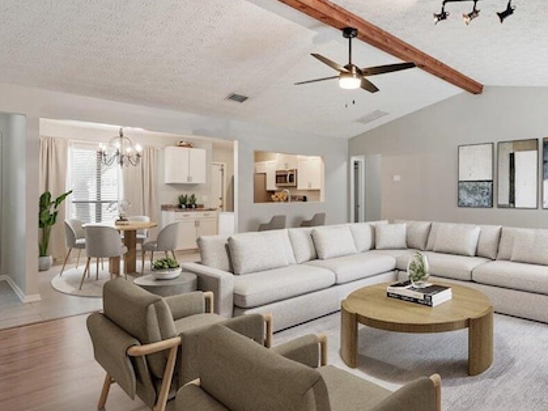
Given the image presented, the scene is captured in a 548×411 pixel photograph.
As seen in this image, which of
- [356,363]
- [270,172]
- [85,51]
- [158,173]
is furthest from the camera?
[270,172]

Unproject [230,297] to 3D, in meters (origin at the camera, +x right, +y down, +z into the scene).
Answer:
(-0.36, 0.81, 3.73)

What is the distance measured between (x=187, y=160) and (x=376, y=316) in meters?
6.29

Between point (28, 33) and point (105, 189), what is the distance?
4.44 m

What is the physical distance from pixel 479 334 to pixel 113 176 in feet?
23.5

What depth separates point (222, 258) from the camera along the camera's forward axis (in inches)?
167

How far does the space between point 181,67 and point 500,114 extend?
493 centimetres

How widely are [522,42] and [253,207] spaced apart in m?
4.89

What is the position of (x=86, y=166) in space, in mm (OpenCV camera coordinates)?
(-3337, -719, 7949)

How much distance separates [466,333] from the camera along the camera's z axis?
3577 millimetres

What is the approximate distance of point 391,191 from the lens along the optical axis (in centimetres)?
800

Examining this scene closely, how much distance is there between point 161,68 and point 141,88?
634 millimetres

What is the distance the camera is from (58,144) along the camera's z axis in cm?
758

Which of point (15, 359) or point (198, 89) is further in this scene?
point (198, 89)

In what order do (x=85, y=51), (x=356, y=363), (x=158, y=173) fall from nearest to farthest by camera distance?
(x=356, y=363)
(x=85, y=51)
(x=158, y=173)

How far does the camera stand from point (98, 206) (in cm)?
811

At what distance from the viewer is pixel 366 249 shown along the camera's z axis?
18.1 feet

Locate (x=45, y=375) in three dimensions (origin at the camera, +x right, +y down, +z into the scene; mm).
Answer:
(-1589, 1189, 3206)

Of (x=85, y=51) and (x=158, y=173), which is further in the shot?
(x=158, y=173)

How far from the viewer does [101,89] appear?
5.35m

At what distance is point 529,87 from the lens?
5.82 m

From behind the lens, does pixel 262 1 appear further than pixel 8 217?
No

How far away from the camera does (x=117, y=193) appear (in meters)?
8.26
